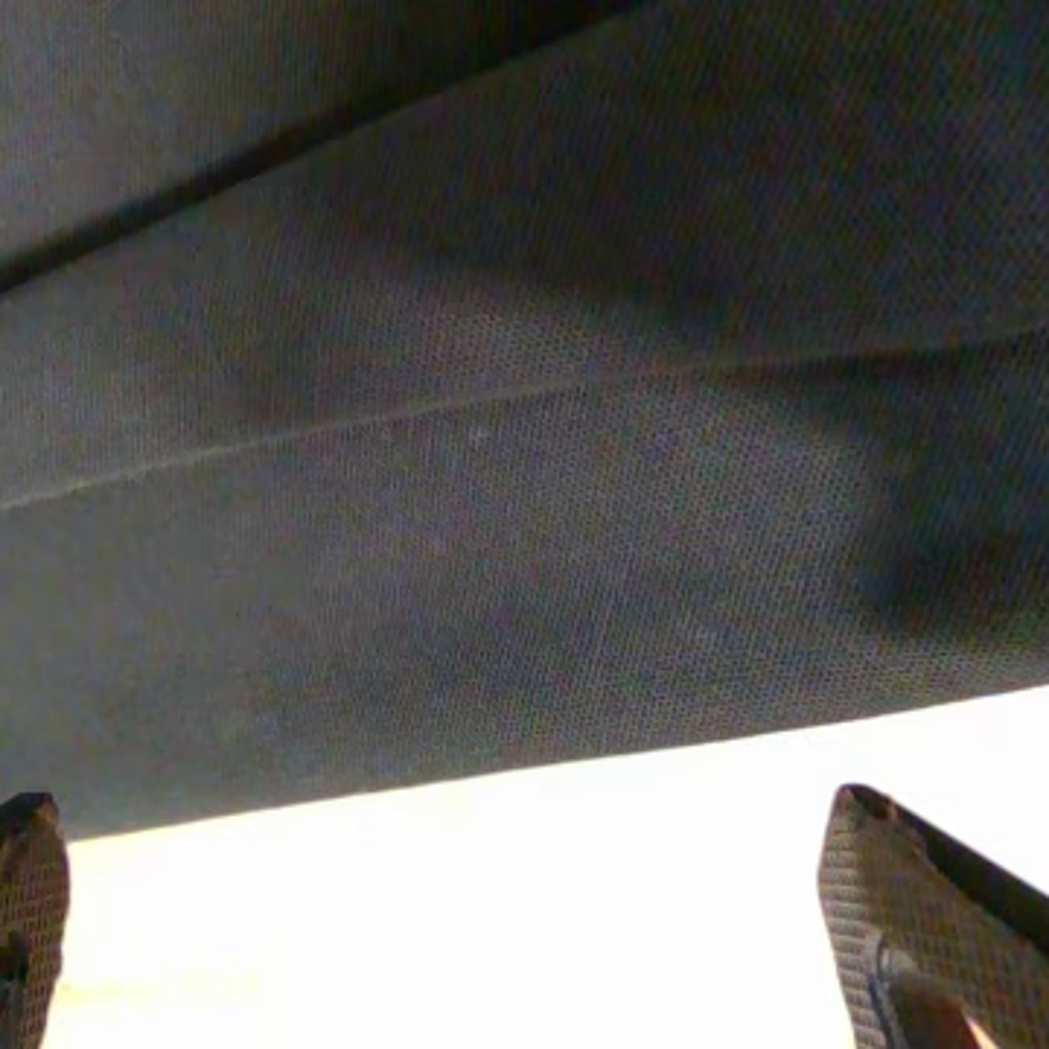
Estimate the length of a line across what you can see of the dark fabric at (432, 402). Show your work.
Actual span ≈ 9.4 cm
Edge pixels: (387, 121), (491, 771)
Apparent span = √((491 - 387)² + (771 - 121)²) = 658 px
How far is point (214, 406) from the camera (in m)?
0.130
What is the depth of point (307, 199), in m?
0.117
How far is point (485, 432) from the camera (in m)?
0.128
